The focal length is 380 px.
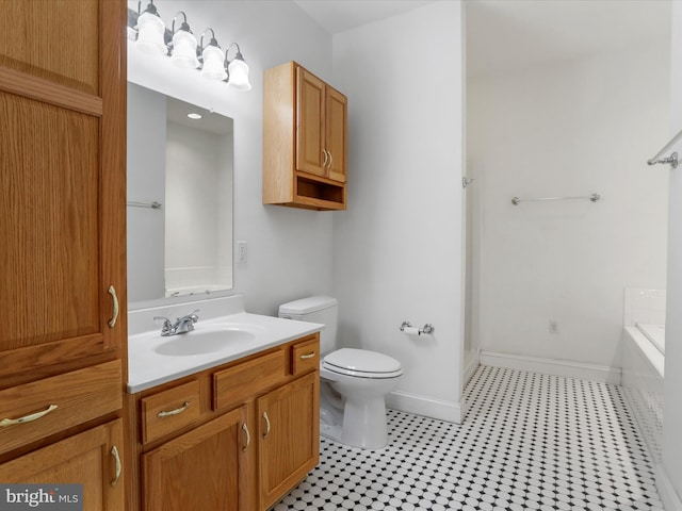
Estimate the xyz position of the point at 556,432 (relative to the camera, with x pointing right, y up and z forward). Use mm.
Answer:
(1294, -1064, 2301)

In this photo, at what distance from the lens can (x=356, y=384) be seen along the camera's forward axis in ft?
6.81

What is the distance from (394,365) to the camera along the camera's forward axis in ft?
7.11

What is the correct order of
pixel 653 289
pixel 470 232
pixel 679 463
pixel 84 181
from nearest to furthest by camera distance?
pixel 84 181, pixel 679 463, pixel 653 289, pixel 470 232

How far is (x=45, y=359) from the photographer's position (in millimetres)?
863

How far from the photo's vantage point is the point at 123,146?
1.00m

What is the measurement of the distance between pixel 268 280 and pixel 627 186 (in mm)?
2910

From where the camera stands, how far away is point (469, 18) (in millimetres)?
2682

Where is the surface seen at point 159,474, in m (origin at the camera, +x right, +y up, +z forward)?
(-0.53, -0.64, 1.11)

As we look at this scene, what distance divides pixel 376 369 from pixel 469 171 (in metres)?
2.36

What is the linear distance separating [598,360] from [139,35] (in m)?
3.81

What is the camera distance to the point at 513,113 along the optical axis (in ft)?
11.4

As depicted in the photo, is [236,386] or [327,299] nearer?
[236,386]

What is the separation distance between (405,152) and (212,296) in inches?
62.0

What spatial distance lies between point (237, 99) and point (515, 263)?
2731mm

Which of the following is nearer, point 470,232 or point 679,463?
point 679,463

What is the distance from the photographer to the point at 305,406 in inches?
66.9

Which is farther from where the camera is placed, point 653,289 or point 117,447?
point 653,289

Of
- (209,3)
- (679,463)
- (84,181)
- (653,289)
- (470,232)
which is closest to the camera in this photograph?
(84,181)

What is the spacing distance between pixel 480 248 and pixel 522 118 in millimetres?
1214

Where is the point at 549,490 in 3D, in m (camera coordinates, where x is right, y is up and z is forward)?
(0.96, -1.09, 1.77)

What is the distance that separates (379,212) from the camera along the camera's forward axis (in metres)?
2.74

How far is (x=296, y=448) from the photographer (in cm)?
166
